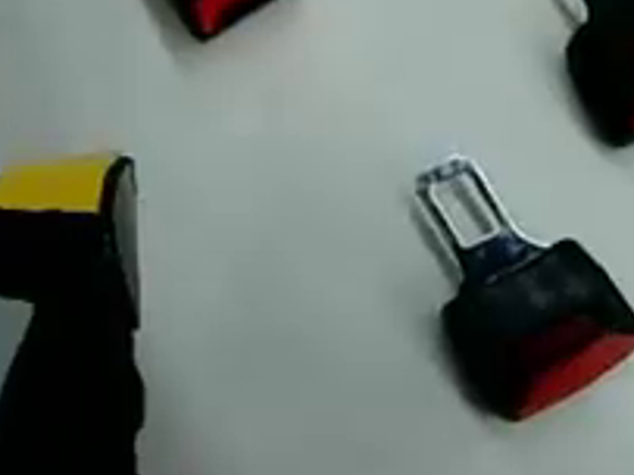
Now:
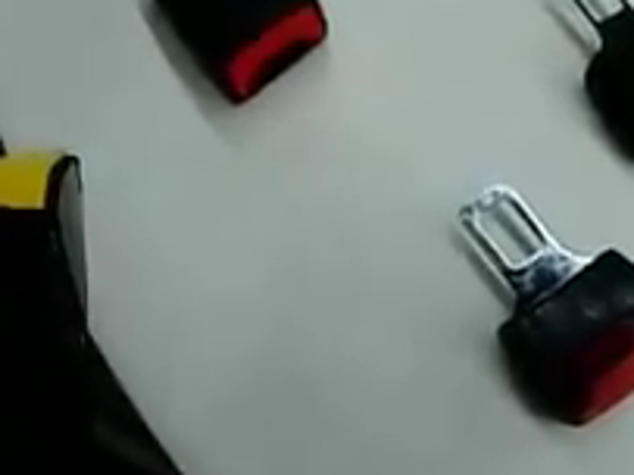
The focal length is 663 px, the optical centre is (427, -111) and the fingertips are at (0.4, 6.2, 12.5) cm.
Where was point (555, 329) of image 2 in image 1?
[502, 315]
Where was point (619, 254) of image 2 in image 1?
[577, 244]
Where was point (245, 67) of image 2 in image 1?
[213, 3]
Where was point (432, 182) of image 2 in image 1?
[394, 144]
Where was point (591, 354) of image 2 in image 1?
[537, 346]
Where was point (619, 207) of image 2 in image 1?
[587, 193]
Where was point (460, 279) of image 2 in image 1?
[410, 250]
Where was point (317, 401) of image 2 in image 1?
[251, 364]
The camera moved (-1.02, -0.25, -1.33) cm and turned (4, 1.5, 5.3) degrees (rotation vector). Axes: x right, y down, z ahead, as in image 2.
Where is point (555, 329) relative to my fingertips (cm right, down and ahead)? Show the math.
Match in image 1: (502, 315)
Lens distortion: too large to triangulate
Estimated depth: about 17.0 cm
Right of the camera: about 4.0 cm
Down from the camera: about 13.7 cm
From the fingertips = (right, down, depth) - fingertips = (4.0, 13.7, 17.0) - (0.4, 6.2, 12.5) = (3.6, 7.5, 4.5) cm
Would the fingertips close on that exact spot? no
